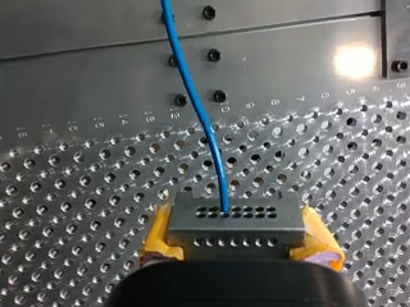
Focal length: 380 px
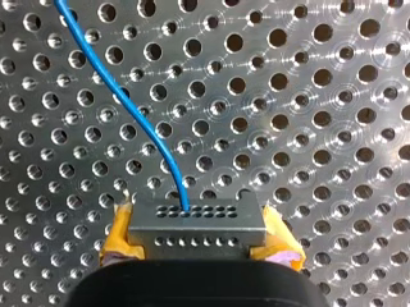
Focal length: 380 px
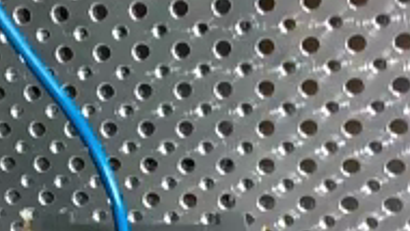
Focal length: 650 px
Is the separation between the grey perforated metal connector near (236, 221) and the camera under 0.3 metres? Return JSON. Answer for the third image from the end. {"result": true}
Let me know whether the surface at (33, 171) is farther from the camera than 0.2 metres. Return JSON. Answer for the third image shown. {"result": true}
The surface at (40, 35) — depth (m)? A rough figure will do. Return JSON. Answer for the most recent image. {"result_m": 0.33}
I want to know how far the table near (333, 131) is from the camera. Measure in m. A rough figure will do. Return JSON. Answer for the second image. {"result_m": 0.19}
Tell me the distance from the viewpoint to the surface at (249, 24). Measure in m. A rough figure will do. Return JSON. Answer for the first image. {"result_m": 0.29}
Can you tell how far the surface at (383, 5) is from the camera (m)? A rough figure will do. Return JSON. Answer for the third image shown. {"result_m": 0.30}
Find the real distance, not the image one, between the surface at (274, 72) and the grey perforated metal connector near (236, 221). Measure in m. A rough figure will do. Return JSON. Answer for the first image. {"result_m": 0.20}
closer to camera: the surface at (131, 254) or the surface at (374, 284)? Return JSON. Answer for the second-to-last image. {"result": "surface at (131, 254)"}
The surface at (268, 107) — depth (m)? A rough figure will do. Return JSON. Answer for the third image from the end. {"result_m": 0.30}
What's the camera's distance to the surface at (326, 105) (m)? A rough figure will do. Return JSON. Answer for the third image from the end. {"result_m": 0.30}
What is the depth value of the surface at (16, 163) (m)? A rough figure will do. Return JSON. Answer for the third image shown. {"result_m": 0.35}
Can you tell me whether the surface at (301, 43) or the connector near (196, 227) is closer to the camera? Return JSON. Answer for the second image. {"result": "connector near (196, 227)"}
